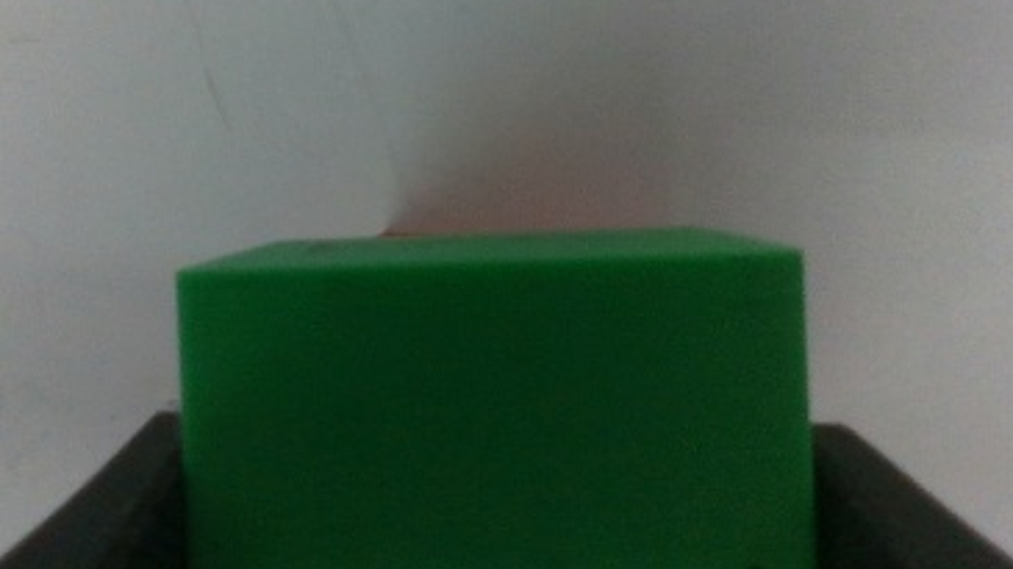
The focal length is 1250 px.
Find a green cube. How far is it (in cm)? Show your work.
Position in the image: (498, 414)
Endpoints: (187, 477), (809, 457)
Apparent span = sqrt((809 - 187)^2 + (477 - 457)^2) = 622 px
Actual span ≈ 5.3 cm
Distance from the camera = focal length * actual span / apparent span = 1250 * 5.3 / 622 = 10.7 cm
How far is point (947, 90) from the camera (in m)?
0.208
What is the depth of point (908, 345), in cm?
21.1
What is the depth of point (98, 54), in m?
0.219
